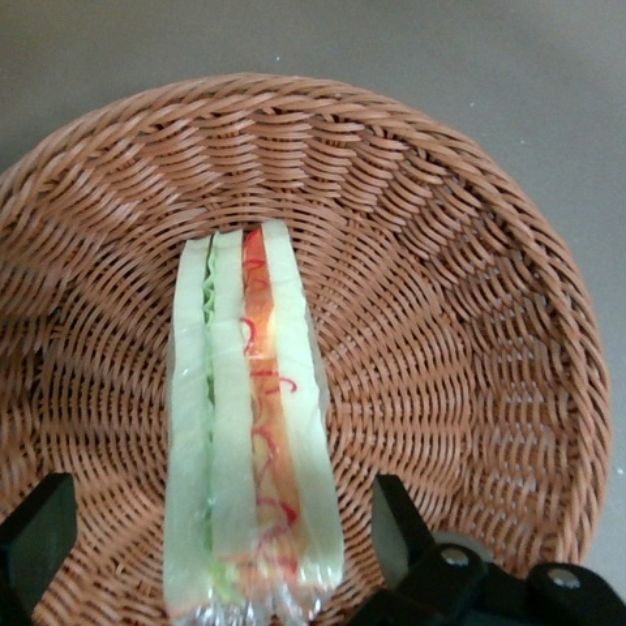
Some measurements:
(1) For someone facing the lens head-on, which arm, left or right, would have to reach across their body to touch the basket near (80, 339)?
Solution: Left.
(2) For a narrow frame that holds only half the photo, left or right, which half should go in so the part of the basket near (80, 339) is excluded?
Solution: Right.
